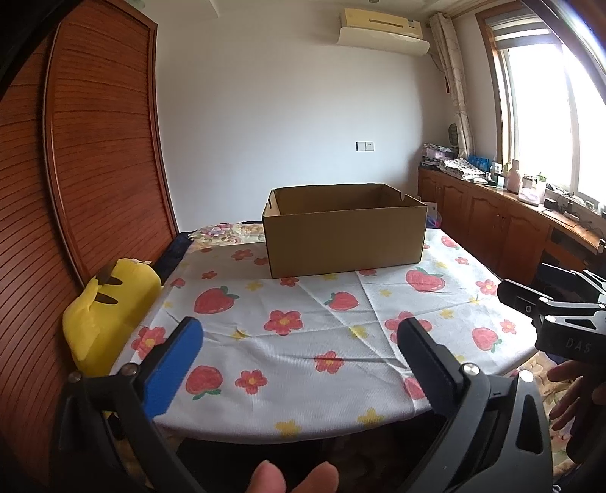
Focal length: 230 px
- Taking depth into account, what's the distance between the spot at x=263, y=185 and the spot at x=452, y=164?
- 171cm
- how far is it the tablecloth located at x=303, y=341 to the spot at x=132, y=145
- 106cm
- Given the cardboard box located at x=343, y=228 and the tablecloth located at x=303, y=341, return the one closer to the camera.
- the tablecloth
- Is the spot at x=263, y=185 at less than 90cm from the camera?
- no
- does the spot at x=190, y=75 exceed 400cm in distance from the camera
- no
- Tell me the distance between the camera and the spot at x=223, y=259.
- 52cm
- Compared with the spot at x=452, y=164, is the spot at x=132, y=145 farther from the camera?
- no
